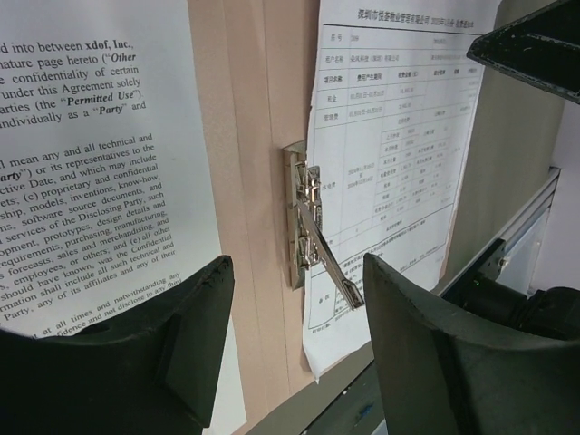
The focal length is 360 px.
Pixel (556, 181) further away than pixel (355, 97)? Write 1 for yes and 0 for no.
1
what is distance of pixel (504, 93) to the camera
35.4 cm, roughly.
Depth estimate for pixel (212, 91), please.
About 15.5 cm.
